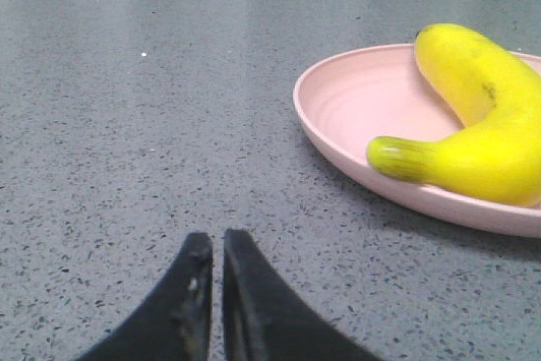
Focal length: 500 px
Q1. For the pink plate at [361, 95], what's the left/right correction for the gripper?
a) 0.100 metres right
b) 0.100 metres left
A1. a

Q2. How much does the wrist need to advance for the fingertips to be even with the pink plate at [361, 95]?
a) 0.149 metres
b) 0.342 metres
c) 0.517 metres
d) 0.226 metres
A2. d

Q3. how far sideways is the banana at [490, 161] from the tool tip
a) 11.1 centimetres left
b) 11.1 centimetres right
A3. b

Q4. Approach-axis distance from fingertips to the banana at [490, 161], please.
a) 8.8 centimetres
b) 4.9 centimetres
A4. a

